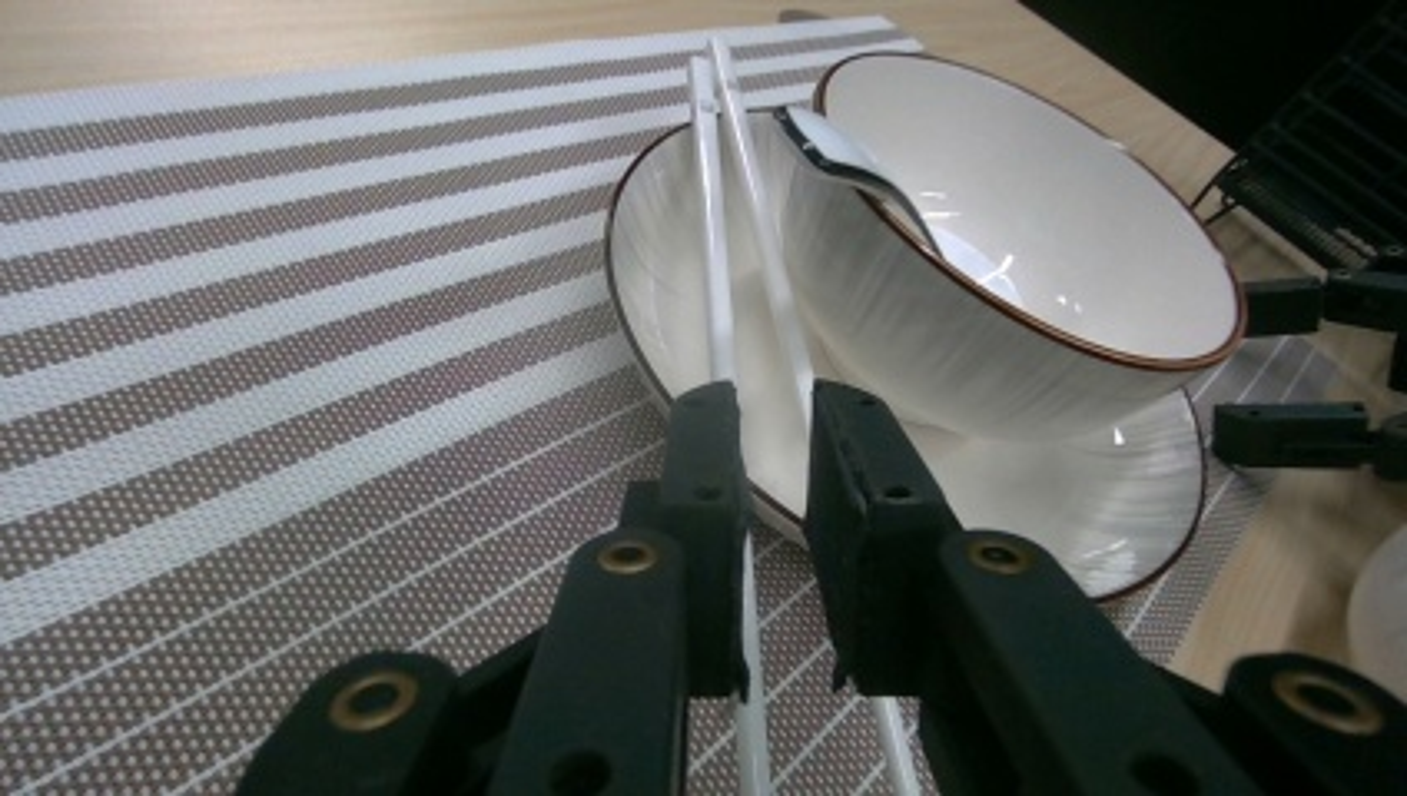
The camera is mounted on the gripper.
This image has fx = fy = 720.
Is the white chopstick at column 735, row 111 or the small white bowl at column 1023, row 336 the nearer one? The nearer one is the small white bowl.
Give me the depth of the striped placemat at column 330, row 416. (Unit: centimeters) Around 16.2 cm.
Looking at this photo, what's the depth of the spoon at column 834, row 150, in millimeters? Looks like 125 mm.
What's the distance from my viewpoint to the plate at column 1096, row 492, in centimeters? I'd estimate 20.6 cm.
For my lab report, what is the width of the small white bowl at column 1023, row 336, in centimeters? Looks like 10.7 cm.
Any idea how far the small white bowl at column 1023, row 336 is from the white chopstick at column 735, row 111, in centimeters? That's roughly 11.8 cm.
